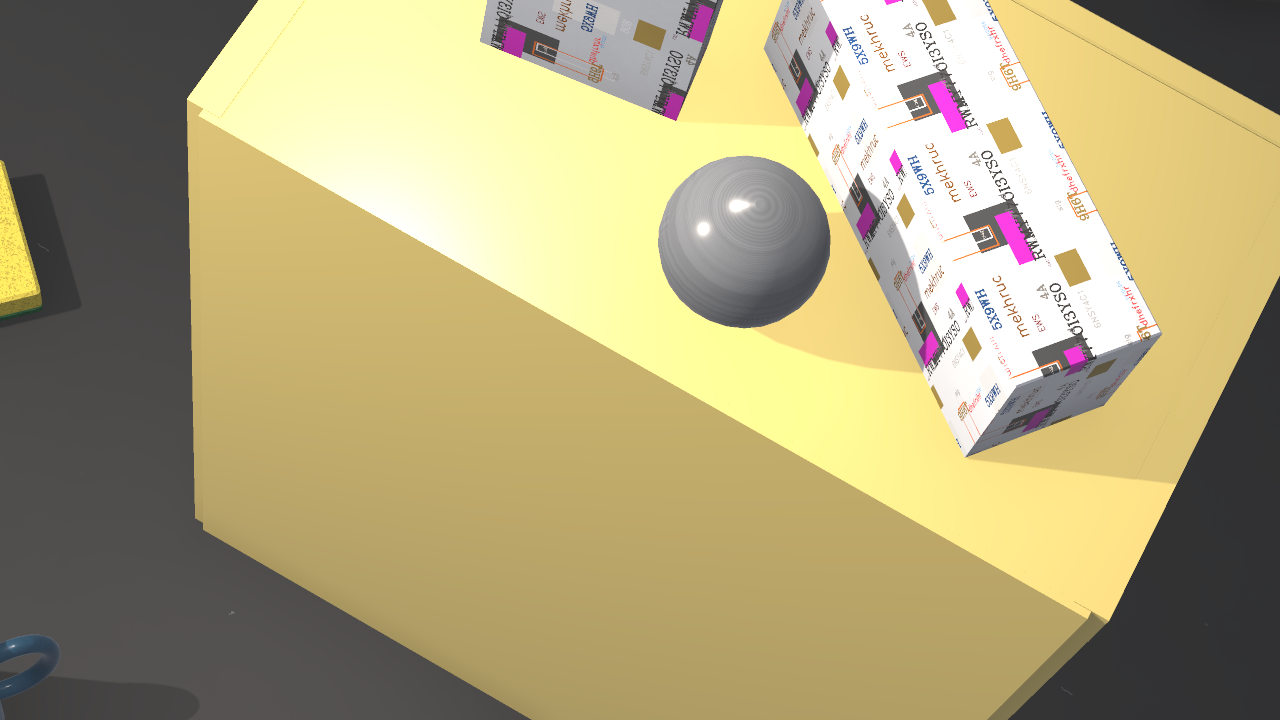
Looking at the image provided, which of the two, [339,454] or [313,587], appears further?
[313,587]

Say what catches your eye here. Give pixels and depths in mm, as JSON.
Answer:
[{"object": "box", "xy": [964, 209], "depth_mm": 1024}]

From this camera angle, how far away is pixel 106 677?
1500 mm

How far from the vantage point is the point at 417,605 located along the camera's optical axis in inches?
57.38

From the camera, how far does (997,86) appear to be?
1047mm

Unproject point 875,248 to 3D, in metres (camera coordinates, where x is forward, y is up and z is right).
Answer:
(1.082, 0.044, 0.094)

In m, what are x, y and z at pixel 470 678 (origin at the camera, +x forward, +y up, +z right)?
(1.519, -0.178, -0.095)

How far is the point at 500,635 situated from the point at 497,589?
66mm

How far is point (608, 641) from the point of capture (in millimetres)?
1351

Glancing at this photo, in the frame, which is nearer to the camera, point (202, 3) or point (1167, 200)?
point (1167, 200)

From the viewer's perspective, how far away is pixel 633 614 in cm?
130.0

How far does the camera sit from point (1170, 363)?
3.598 ft

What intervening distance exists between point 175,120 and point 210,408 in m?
0.328

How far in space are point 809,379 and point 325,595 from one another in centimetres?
53.1

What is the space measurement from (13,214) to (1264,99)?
31.07 inches

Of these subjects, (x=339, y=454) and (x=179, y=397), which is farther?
(x=179, y=397)

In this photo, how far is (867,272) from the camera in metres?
1.093

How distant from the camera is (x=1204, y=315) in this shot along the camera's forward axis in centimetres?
110.7
